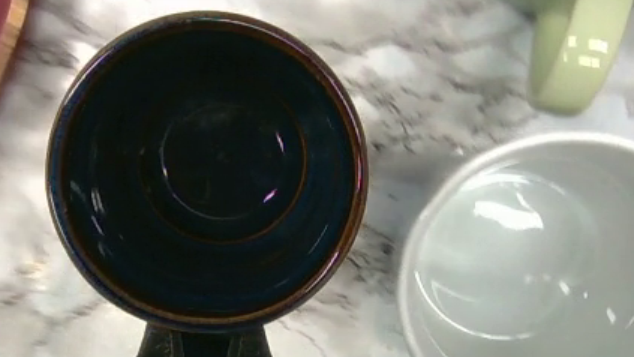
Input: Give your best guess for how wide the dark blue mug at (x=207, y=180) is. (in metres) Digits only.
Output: 0.06
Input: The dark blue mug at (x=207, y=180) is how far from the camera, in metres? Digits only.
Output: 0.14
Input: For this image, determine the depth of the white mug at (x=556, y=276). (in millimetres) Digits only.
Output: 239
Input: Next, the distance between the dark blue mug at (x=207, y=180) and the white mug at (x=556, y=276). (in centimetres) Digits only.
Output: 17
